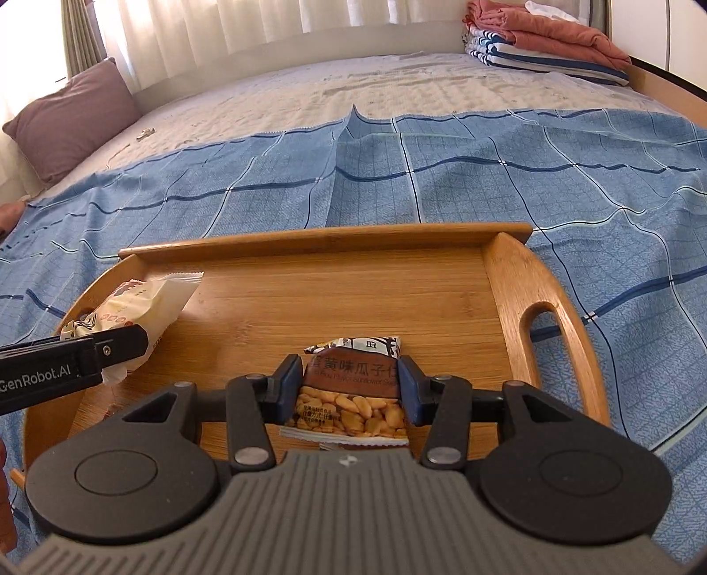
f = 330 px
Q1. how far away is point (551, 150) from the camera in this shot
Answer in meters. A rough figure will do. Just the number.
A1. 0.34

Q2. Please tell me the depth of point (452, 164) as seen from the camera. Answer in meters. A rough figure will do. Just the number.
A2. 0.31

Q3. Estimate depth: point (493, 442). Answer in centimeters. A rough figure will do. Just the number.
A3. 13

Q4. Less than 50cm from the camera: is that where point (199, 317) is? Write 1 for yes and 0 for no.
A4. 1

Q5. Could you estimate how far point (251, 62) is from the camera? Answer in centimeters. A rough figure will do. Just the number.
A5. 113

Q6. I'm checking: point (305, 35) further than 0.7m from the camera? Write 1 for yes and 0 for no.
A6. 1

